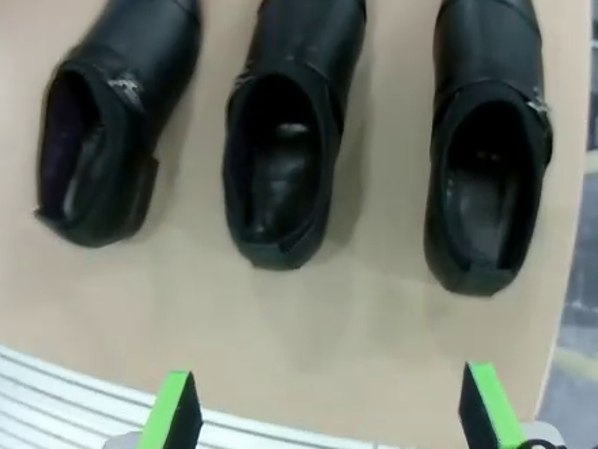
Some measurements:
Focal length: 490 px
Question: Let me know the depth of point (136, 46). I need it in cm.
Answer: About 34.9 centimeters.

Question: Is the separation between point (586, 295) and the camera under 57 centimeters? True or false?
Answer: False.

Question: How far is point (25, 121) located from point (586, 295) (cm)?
Answer: About 131.1 centimeters.

Question: distance from point (136, 46) to point (322, 106) (cm)?
Answer: About 16.6 centimeters.

Question: Report the depth value at point (457, 321). I need it in cm.
Answer: About 36.5 centimeters.

